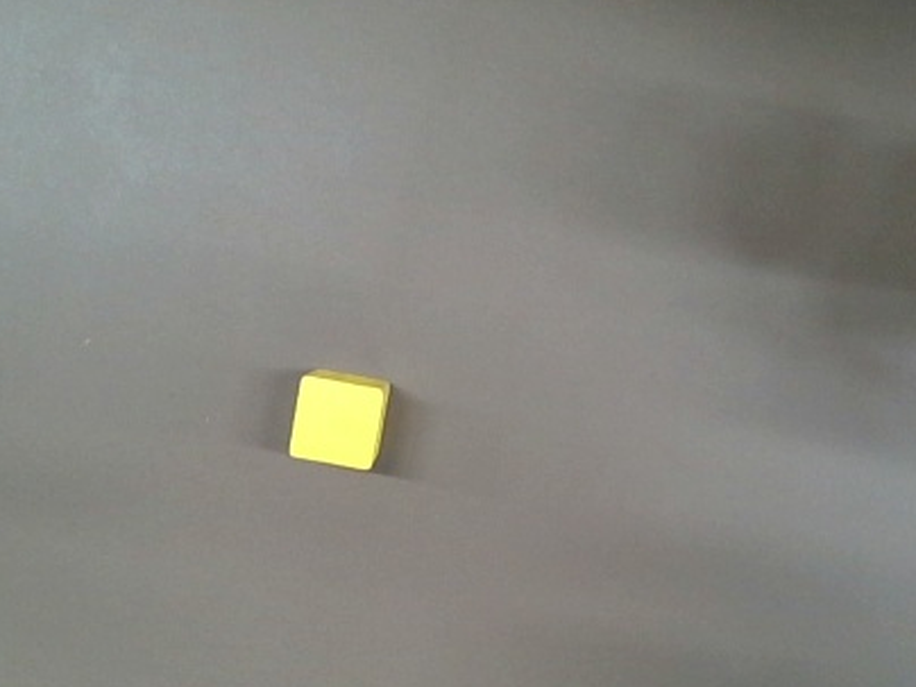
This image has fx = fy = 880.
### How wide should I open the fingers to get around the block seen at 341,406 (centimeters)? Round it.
5 cm

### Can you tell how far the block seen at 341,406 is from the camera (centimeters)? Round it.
52 cm

